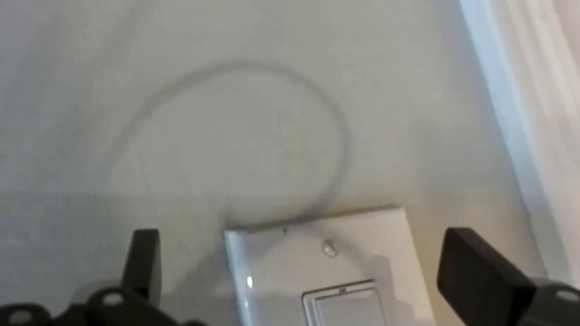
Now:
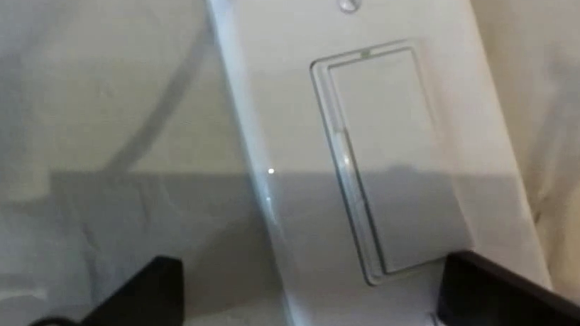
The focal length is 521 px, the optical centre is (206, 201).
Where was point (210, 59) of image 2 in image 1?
[225, 283]
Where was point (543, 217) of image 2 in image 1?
out of view
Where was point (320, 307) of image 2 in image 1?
out of view
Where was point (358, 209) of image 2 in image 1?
out of view
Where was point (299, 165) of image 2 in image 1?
out of view
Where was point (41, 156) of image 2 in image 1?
out of view
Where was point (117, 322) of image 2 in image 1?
on the gripper
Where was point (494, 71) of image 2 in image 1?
[433, 304]
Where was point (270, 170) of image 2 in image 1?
out of view
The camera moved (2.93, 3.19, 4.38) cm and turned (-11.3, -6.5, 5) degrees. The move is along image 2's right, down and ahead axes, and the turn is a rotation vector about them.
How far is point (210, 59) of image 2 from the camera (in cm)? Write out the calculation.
In image 1: (225, 283)
Lens distortion: small
With the camera's turn undone = (225, 283) rotated by (11.3, 6.5, -5) degrees = (287, 175)
Parallax in y = 175 - 59 = 116 px
Pixels from centre = 175 - 201 = -26 px
Depth = (focal length · move down - pixels from centre · move ahead) / parallax = (521 · 3.19 - (-26) · 4.38) / 116 = (1661.99 - (-113.88)) / 116 = 1775.87 / 116 = 15.3 cm
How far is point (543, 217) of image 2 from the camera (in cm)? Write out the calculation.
In image 1: out of view, so can't triangulate
Estimated depth ≈ 16.1 cm
